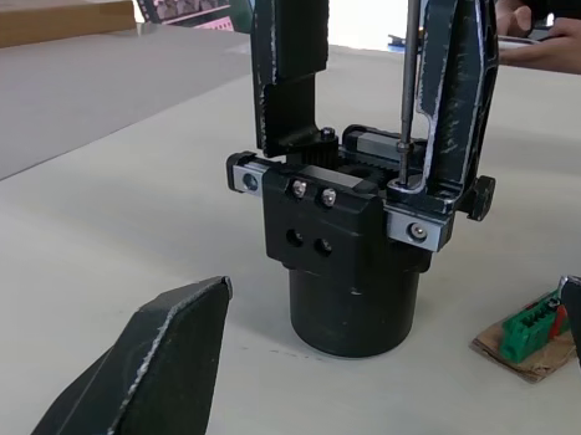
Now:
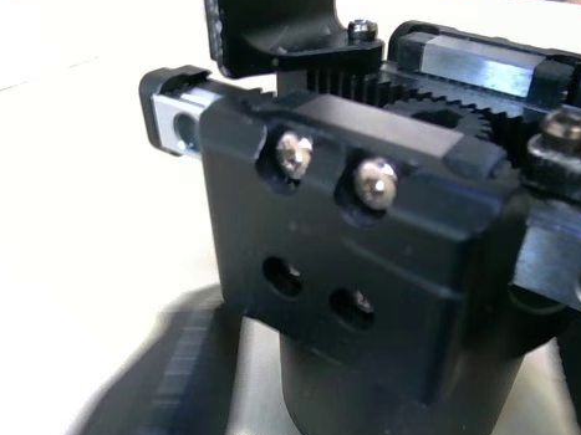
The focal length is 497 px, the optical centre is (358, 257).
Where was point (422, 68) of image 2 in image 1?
[357, 149]
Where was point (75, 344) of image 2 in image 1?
hidden
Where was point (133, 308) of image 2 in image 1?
hidden
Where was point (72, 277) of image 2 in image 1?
[156, 271]
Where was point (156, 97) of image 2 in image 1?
[235, 166]
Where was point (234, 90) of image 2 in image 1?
[269, 162]
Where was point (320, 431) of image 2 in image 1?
[312, 332]
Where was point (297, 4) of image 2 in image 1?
[298, 123]
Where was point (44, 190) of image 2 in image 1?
[123, 222]
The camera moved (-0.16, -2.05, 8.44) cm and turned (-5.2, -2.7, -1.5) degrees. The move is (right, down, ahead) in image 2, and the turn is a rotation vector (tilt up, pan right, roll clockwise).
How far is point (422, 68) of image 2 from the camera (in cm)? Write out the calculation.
Match in image 1: (357, 149)
Lens distortion: small
Without the rotation = (357, 149) rotated by (5.2, 2.7, 1.5) degrees = (384, 101)
Shift in x = 384 - 422 = -38 px
Pixels from centre = 384 - 358 = 26 px
Depth = (focal length × move right - pixels from centre × move ahead) / shift = (497 × (-0.16) - 26 × 8.44) / (-38) = (-79.52 - 219.44) / (-38) = -298.96 / (-38) = 7.9 cm
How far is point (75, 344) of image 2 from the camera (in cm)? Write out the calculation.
Match in image 1: hidden, so can't triangulate
Depth by eye ≈ 10.9 cm
